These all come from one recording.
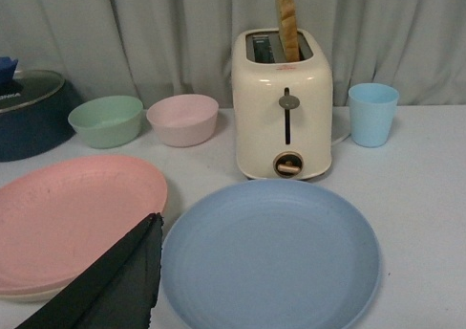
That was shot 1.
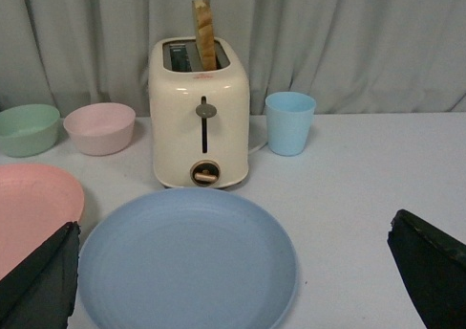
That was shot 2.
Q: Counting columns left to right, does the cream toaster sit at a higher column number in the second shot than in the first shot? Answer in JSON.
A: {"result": "no"}
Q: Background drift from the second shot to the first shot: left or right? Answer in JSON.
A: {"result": "right"}
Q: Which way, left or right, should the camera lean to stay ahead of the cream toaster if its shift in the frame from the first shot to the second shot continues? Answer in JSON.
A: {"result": "left"}
